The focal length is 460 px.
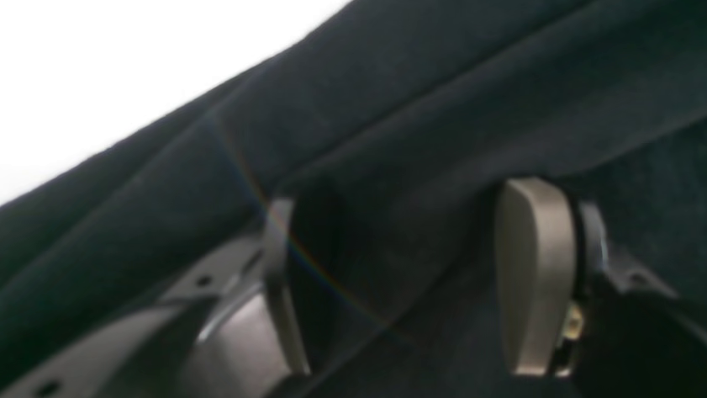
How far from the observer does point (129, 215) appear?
0.11 meters

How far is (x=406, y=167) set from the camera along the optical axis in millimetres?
112

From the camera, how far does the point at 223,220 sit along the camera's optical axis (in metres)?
0.12

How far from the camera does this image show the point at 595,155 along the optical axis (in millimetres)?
109

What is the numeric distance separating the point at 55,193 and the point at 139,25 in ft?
0.14

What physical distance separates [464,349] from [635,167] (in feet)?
0.23

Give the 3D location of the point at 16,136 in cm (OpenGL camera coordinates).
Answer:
(-8.1, 1.5, -12.8)

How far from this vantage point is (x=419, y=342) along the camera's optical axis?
12.0 cm

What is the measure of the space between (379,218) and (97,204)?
2.54 inches

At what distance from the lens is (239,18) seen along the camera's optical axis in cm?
11.8

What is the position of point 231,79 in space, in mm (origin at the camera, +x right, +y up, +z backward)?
(-28, 28, -117)

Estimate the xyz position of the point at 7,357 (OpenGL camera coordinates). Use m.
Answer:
(-0.081, -0.038, -0.120)

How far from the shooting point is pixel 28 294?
0.385 ft

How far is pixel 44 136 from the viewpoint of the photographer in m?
0.13

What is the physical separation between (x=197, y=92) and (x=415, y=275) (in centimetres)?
6.9

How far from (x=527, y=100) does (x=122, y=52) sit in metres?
0.10

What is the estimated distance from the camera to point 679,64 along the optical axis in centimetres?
10.6

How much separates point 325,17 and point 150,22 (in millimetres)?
41
